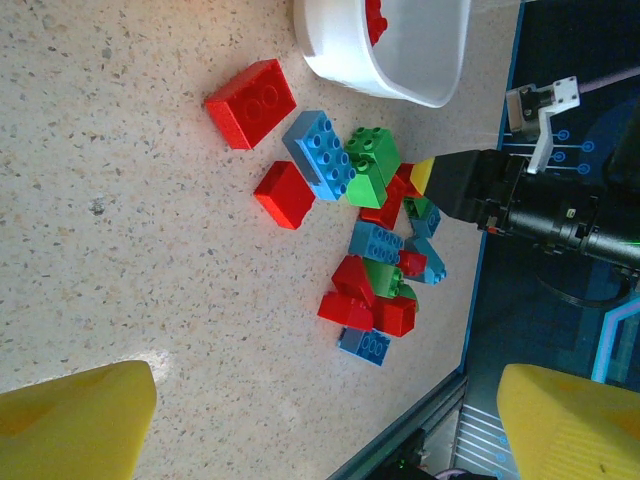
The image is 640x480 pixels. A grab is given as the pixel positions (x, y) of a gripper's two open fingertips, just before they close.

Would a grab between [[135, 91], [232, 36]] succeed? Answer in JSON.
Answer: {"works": false, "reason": "misses"}

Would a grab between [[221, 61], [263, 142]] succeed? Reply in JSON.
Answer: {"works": true}

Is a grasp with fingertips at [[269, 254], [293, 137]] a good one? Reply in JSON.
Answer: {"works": false, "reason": "blocked"}

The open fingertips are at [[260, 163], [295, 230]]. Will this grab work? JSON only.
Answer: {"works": true}

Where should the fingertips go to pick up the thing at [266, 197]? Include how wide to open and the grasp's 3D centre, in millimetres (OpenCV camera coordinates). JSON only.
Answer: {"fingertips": [[246, 154], [309, 229]], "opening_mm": 86, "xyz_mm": [-27, -31, 279]}

